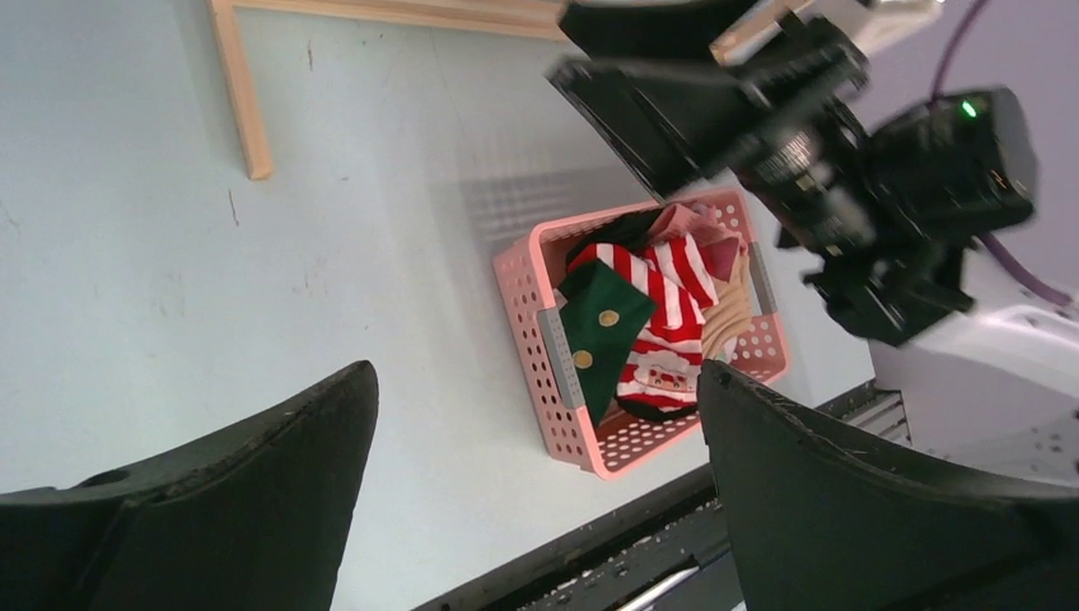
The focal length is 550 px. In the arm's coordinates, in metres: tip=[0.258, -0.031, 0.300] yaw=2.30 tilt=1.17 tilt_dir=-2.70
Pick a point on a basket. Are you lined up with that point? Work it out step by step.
Basket: at (533, 255)
Going straight down, the gripper lands at: (315, 401)
Offset right in the image ≈ 0.134 m
Offset up in the image ≈ 0.111 m
Image right, in the arm's axes = (cos(yaw), sin(yaw)) = (cos(2.30), sin(2.30)) = (-0.666, 0.746)
Image up, in the arm's axes = (-sin(yaw), cos(yaw)) = (-0.746, -0.666)
Move = offset right * image right + offset up * image up = 0.134 * (-0.666, 0.746) + 0.111 * (-0.746, -0.666) = (-0.172, 0.026) m
New position = tip + move = (0.258, -0.031) + (-0.172, 0.026) = (0.086, -0.005) m
Distance to move = sqrt((-0.172)^2 + 0.026^2) = 0.174 m
Lined up (within 0.02 m)? 0.174 >= 0.02, so no
